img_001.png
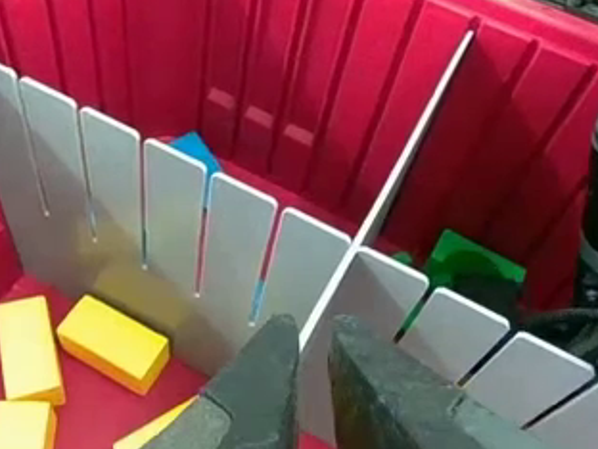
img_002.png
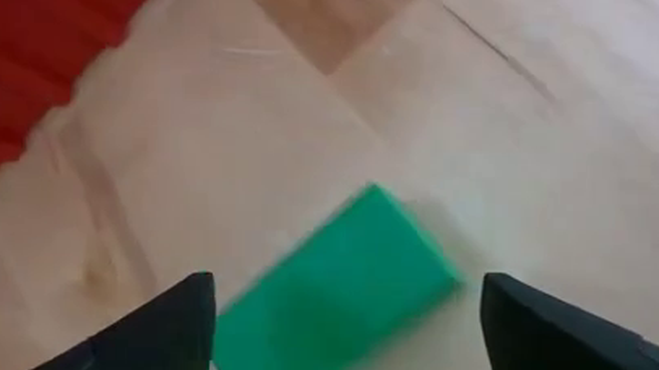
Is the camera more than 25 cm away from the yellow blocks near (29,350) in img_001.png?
yes

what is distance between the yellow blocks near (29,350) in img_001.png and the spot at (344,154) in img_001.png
23.4 cm

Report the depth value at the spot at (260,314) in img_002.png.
13.0 cm

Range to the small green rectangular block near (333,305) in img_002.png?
12.5 cm

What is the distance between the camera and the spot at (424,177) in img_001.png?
41.4 cm

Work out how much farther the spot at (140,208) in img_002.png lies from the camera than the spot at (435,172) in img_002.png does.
3.4 cm

